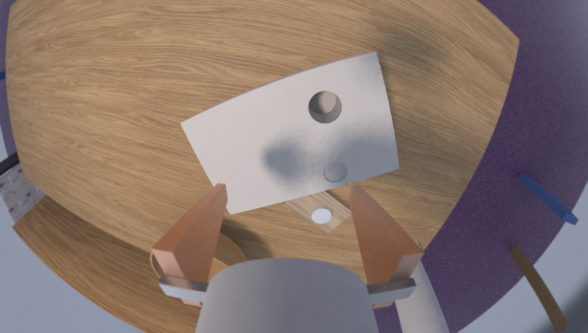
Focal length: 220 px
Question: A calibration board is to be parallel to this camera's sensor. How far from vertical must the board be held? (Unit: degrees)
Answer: about 63 degrees

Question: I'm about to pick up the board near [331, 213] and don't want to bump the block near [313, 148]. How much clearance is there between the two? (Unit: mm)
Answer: about 11 mm

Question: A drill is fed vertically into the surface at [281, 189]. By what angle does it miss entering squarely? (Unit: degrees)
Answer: about 0 degrees

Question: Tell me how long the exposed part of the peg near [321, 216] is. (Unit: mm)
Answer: about 6 mm

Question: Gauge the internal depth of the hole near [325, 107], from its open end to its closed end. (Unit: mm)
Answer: about 40 mm

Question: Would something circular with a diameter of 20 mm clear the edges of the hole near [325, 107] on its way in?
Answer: yes

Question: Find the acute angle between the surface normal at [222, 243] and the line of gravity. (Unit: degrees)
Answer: about 69 degrees

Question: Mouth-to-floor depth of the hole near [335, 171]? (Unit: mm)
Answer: about 4 mm

